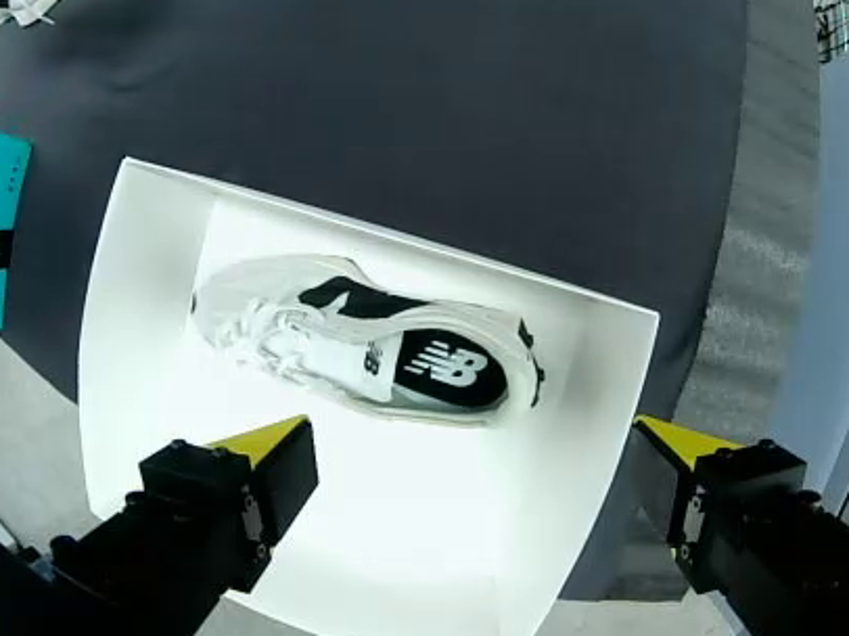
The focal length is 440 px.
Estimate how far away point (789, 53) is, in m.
0.395
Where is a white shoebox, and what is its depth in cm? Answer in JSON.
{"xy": [429, 551], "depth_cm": 36.2}
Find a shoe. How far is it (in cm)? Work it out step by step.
Location: (304, 319)
Endpoints: (347, 402), (384, 291)
Span in the image = √((384 - 347)² + (402 - 291)²) = 117 px
Real span ≈ 8.3 cm
Depth = focal length · real span / span in the image = 440 · 8.3 / 117 = 31.2 cm
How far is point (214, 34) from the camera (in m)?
0.387
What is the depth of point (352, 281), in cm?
33.1
